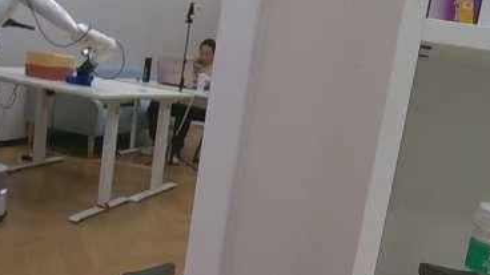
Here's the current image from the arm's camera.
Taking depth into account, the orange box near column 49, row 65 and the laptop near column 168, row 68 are sixty-two inches apart.
